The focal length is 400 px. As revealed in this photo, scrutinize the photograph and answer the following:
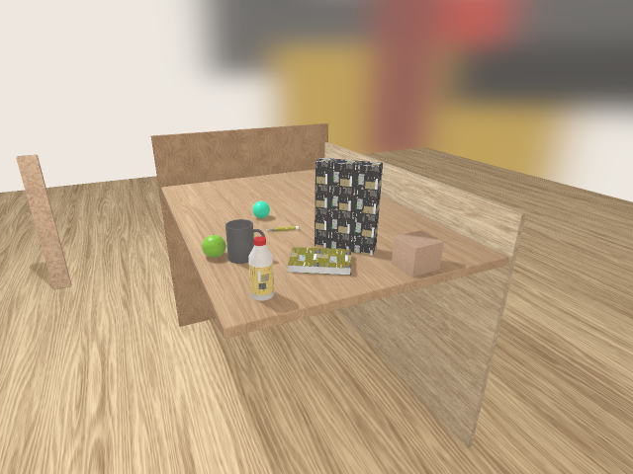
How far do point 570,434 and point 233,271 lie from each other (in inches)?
59.72

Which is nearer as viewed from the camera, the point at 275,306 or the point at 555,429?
the point at 275,306

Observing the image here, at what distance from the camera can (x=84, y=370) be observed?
1.903 metres

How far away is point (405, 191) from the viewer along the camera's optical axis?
1.666 m

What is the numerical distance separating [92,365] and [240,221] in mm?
1320

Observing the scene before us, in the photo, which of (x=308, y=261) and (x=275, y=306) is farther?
(x=308, y=261)

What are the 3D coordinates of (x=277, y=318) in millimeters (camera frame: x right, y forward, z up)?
(-94, 960, -196)

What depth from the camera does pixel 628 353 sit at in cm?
213.6

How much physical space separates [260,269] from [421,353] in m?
1.055

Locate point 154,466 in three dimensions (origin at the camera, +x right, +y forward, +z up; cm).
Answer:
(-60.0, 146.2, -85.4)

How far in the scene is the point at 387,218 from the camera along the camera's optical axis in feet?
5.110

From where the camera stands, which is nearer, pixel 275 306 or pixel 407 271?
pixel 275 306

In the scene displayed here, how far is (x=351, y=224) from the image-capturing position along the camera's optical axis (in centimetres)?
124.7

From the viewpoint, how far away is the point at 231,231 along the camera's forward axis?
1157 millimetres

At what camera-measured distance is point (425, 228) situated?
1.470m

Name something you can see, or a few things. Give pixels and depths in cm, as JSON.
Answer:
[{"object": "box", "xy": [347, 204], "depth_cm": 122.7}, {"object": "mug", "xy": [240, 240], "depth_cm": 116.6}, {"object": "bottle", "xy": [261, 271], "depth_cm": 97.9}, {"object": "book", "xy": [320, 261], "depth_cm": 116.9}]

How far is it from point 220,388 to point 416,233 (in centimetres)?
119.8

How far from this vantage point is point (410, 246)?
1.121 m
